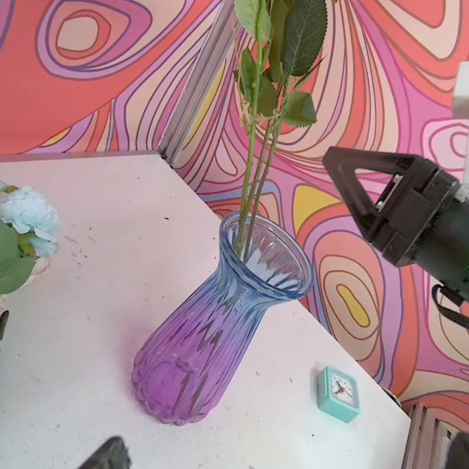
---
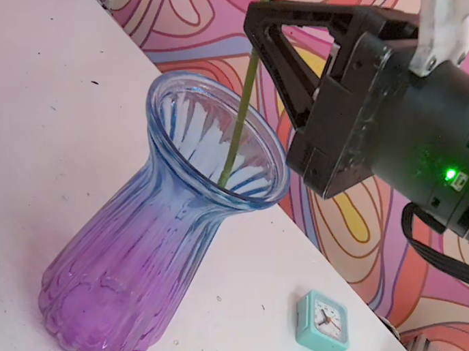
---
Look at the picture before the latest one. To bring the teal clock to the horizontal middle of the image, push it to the left.
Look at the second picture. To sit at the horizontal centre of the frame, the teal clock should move left.
